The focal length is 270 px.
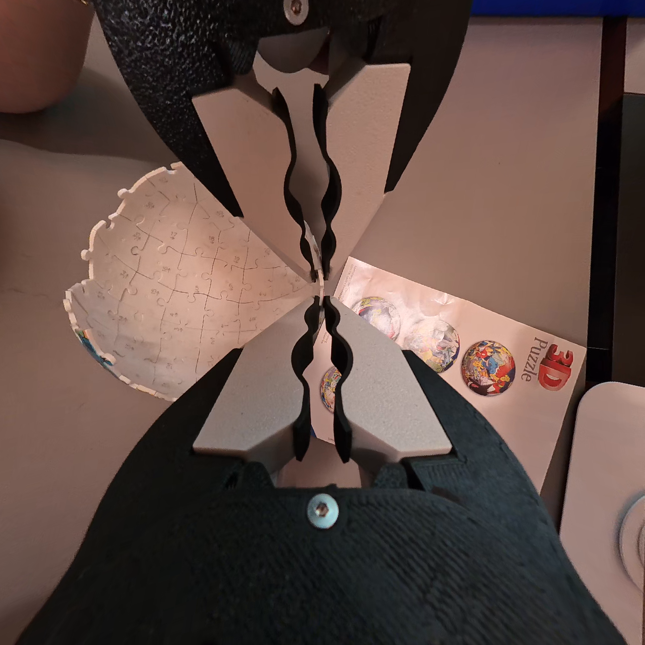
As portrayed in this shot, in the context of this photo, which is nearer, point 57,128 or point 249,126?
point 249,126

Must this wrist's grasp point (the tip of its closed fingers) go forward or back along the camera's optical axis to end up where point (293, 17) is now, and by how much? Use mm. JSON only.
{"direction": "back", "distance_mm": 89}

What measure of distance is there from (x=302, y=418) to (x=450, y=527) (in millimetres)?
38

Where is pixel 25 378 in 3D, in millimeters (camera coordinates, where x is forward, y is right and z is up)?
(222, -244, -46)

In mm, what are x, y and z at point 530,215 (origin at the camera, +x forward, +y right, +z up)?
(231, 178, 91)

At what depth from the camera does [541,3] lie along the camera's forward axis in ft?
0.757

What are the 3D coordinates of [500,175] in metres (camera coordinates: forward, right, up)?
(0.234, 0.154, 0.127)

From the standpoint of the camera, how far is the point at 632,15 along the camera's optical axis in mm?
240

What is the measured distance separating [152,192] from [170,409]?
0.453 ft

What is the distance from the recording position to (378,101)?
83mm

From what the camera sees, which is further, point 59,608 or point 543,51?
point 543,51

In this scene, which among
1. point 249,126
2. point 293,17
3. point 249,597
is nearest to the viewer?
point 249,597

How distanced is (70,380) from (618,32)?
56.3 centimetres

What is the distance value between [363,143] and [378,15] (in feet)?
0.099

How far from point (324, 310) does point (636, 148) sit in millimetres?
321

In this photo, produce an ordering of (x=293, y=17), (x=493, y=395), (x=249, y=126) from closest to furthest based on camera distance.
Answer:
(x=293, y=17)
(x=249, y=126)
(x=493, y=395)

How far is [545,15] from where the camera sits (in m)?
0.241

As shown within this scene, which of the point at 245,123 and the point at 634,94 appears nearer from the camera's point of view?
the point at 245,123

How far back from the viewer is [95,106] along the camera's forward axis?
0.782 feet

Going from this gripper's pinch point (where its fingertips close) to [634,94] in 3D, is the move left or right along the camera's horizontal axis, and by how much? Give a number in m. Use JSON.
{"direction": "right", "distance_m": 0.273}

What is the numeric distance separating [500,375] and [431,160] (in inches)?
7.56

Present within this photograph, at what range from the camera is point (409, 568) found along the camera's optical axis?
43 mm

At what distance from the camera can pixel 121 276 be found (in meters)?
0.162

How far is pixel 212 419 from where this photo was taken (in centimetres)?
7.1

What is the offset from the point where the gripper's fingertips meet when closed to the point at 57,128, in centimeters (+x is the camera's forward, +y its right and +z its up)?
(8.4, -23.2, 15.5)

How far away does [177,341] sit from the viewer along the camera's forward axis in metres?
0.187

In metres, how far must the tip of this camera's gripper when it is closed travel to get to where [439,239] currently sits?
0.139
